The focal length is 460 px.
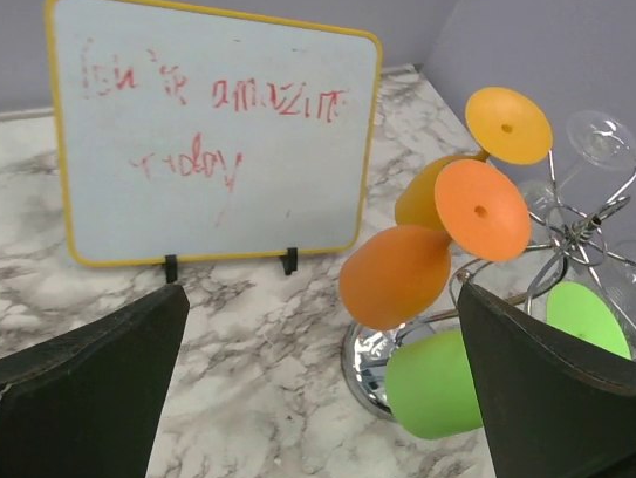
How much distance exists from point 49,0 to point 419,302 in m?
0.421

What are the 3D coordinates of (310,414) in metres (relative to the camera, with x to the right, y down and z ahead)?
(-0.008, 0.202, 0.532)

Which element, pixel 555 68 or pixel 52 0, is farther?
pixel 555 68

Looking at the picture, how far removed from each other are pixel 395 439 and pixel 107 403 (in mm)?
507

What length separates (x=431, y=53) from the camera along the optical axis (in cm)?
99.1

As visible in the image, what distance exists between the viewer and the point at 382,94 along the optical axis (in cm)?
89.5

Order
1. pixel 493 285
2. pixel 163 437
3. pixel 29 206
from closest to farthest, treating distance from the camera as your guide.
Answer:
pixel 163 437 < pixel 29 206 < pixel 493 285

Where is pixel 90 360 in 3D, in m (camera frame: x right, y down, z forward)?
(-0.046, 0.025, 0.096)

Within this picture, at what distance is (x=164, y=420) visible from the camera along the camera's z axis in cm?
48.4

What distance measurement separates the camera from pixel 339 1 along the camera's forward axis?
2.424 feet

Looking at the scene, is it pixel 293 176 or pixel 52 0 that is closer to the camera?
pixel 52 0

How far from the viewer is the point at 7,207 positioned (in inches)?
21.70

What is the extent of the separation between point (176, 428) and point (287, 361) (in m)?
0.141

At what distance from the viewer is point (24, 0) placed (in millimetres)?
515

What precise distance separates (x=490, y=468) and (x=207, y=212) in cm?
47.0

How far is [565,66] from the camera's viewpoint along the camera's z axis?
76.0cm

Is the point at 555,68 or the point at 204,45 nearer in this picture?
the point at 204,45

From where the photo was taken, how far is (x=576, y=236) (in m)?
0.338

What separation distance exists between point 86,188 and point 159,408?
42.1 centimetres

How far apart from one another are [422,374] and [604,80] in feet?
2.091

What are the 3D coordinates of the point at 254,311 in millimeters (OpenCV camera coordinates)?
(-78, 89, 577)

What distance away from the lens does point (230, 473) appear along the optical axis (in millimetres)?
476

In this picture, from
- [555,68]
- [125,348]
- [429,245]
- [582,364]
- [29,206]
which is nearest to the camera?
[582,364]
